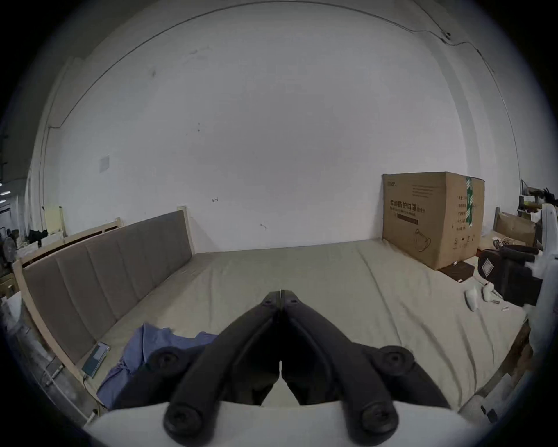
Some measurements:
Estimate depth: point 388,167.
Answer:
Point 388,167 sits about 105.4 centimeters away.
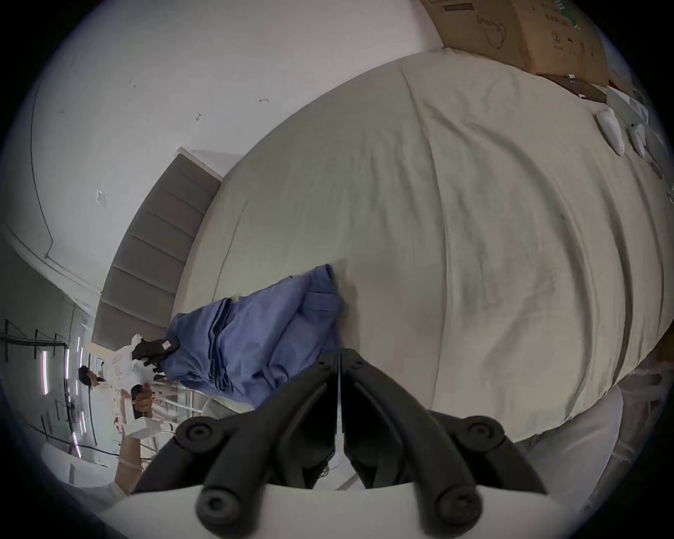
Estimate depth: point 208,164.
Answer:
Point 208,164 sits about 100.3 centimeters away.
